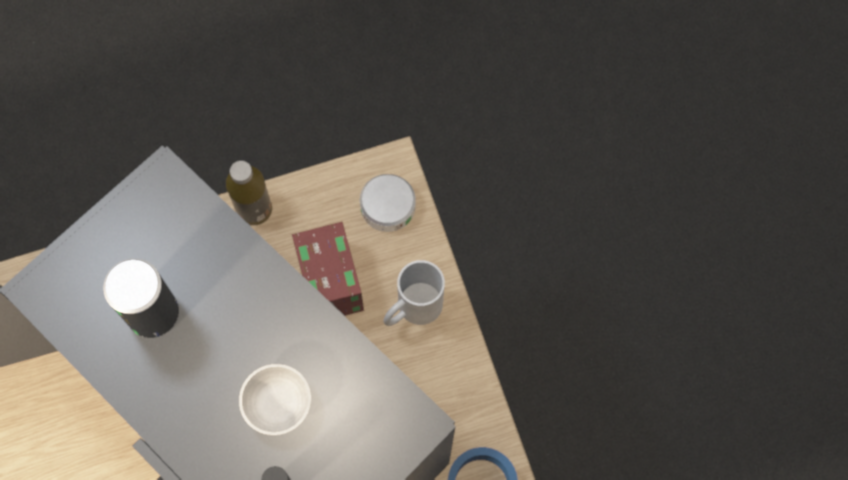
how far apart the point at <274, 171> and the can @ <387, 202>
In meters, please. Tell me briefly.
Approximately 1.02 metres.

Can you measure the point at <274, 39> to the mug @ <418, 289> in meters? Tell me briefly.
Around 1.28 metres.

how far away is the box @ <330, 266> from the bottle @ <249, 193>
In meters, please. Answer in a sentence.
I get 0.16 metres.

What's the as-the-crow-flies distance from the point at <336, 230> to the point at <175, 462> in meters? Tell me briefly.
approx 0.45 metres

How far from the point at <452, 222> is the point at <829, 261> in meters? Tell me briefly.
roughly 0.86 metres

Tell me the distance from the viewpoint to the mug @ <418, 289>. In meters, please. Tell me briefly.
Estimated at 1.84 metres.

